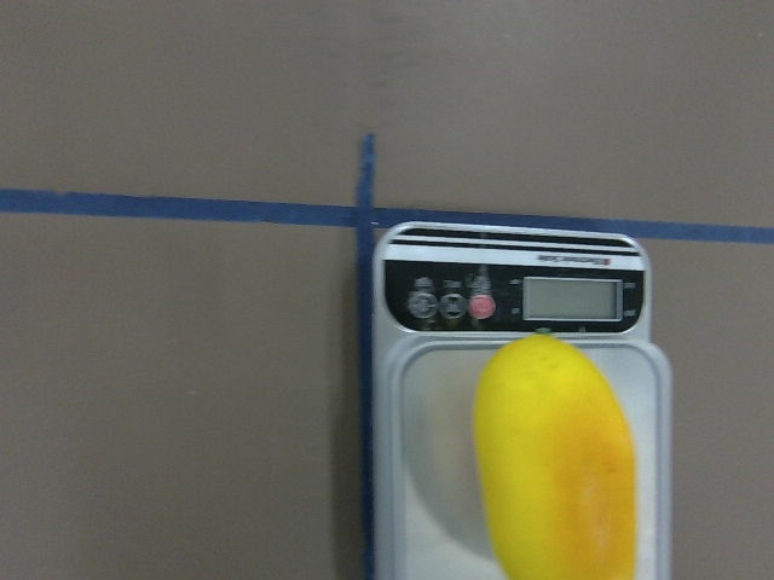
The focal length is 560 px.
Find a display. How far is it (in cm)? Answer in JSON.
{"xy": [571, 299], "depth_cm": 28.6}
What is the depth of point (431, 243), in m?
0.266
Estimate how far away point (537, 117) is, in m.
0.298
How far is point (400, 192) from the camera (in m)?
0.281
